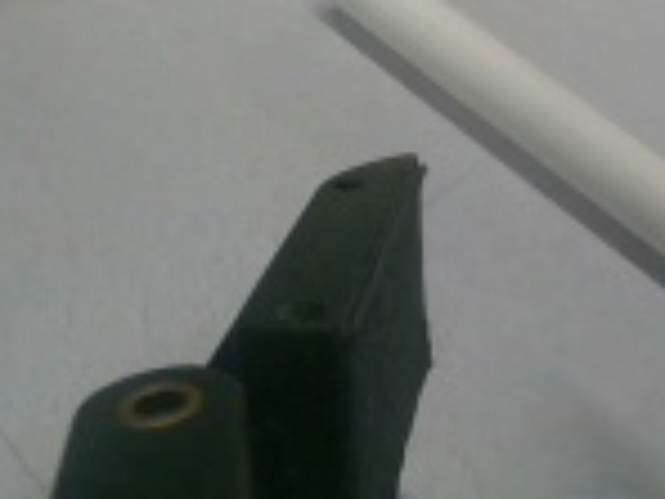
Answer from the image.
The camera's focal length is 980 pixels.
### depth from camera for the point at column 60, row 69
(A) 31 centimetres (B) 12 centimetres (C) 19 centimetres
(C)

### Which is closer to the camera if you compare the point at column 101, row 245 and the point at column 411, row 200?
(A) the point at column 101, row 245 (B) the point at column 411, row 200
(B)

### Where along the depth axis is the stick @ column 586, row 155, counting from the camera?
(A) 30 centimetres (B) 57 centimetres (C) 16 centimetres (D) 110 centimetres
(C)

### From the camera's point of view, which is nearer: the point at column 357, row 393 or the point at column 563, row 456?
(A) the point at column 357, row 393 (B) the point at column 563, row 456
(A)

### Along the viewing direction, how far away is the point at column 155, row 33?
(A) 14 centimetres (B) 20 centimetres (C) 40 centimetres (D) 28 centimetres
(B)

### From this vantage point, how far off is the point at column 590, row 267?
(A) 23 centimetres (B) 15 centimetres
(B)

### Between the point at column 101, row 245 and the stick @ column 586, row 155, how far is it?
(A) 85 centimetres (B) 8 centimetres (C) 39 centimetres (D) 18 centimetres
(B)

